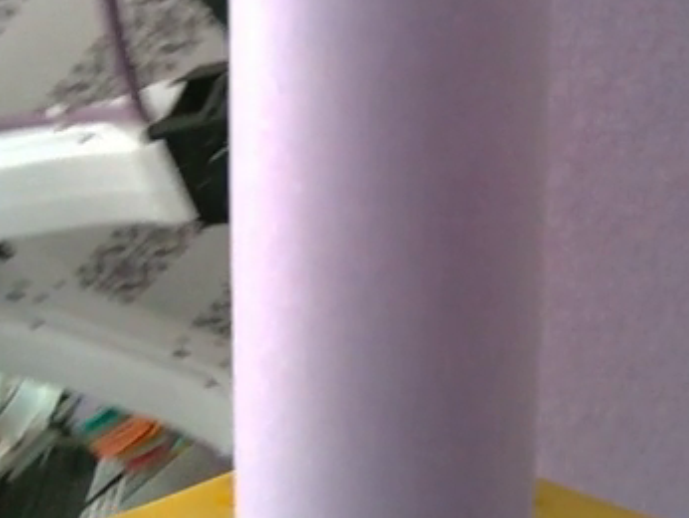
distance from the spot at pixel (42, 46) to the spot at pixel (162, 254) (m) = 0.236
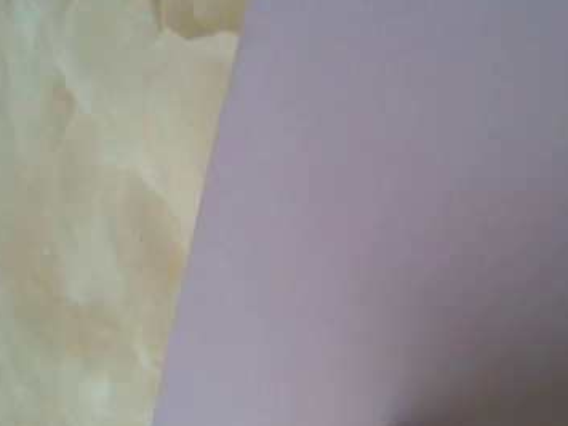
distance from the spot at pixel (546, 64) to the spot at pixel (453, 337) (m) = 0.036
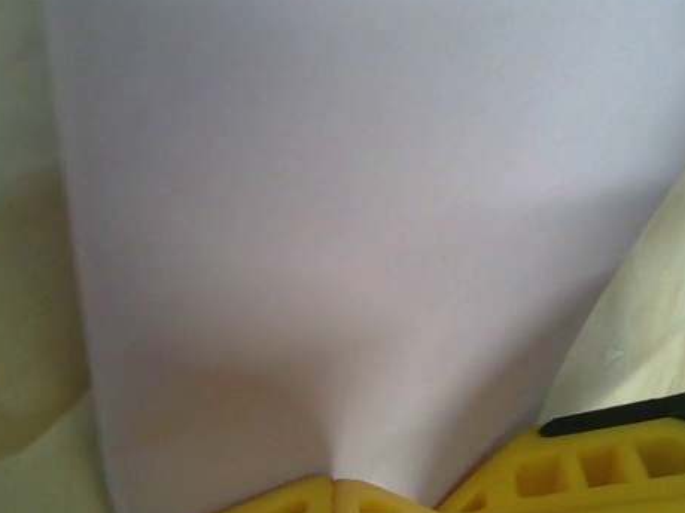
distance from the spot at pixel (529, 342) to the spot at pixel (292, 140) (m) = 0.081
